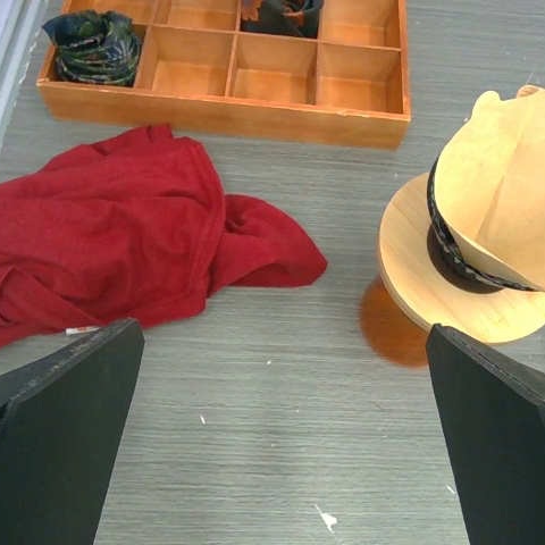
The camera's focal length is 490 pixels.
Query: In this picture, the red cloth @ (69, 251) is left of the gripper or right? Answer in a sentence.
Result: With the gripper as reference, the red cloth sits to the left.
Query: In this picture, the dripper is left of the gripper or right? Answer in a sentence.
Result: With the gripper as reference, the dripper sits to the right.
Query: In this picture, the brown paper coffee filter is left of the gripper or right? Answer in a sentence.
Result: With the gripper as reference, the brown paper coffee filter sits to the right.
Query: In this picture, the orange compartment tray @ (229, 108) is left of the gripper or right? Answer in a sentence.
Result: With the gripper as reference, the orange compartment tray sits to the left.
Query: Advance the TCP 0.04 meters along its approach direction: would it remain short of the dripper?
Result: Yes.
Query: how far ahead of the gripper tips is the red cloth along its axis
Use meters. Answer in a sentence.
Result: Looking down the gripper's axis, the fingertips are behind the red cloth by 0.168 meters.
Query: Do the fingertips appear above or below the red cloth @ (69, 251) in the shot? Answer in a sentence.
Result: The fingertips appear below the red cloth @ (69, 251) in the shot.
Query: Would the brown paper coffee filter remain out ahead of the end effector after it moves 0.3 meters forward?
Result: No.
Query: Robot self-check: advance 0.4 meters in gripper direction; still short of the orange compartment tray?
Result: No.
